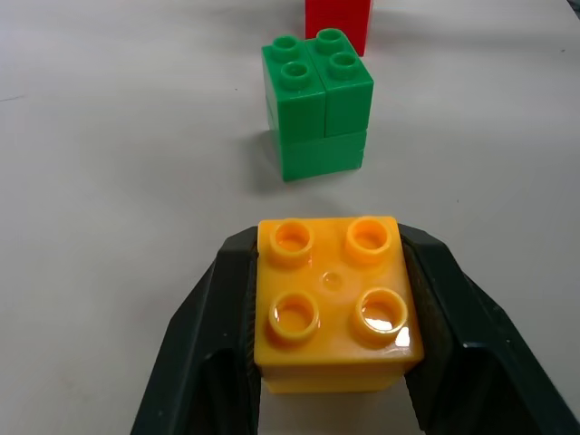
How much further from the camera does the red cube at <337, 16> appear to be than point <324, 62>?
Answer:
~4.5 cm
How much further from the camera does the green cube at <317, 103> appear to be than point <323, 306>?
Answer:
~3.9 cm
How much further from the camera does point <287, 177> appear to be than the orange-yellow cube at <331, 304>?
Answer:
~6.0 cm
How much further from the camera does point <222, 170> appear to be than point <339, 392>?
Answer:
~5.6 cm
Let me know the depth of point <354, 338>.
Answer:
~6.8 cm
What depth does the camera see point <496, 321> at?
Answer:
~6.0 cm
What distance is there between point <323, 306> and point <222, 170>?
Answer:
~8.0 cm
